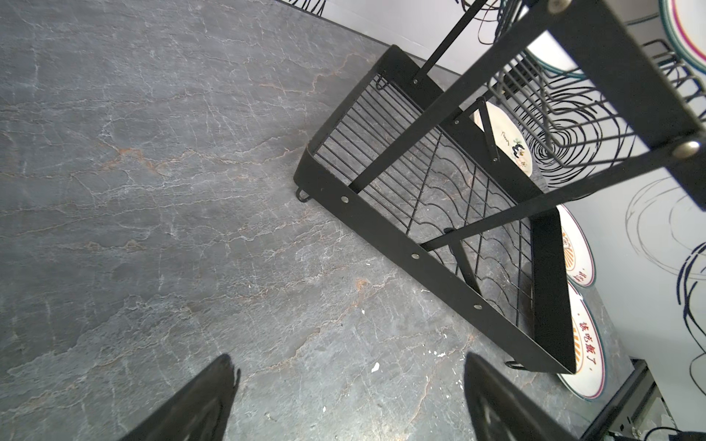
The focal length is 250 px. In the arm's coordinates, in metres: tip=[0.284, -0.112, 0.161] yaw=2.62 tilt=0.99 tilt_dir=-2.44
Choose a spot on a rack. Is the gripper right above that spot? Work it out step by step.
Rack: pixel (381, 229)
Where the gripper would land: (267, 357)
Offset right in the picture ≈ 0.091 m
Offset up in the picture ≈ 0.111 m
Picture right, in the arm's axes = (cos(yaw), sin(yaw)) = (cos(2.62), sin(2.62)) = (-0.867, 0.498)
Picture up, in the arm's axes = (-sin(yaw), cos(yaw)) = (-0.498, -0.867)
Move = offset right × picture right + offset up × picture up = 0.091 × (-0.867, 0.498) + 0.111 × (-0.498, -0.867) = (-0.134, -0.051) m
Target = tip + move = (0.284, -0.112) + (-0.134, -0.051) = (0.150, -0.163) m
Distance to move = √((-0.134)² + (-0.051)²) = 0.143 m
Lined up (within 0.02 m)? 0.143 ≥ 0.02, so no
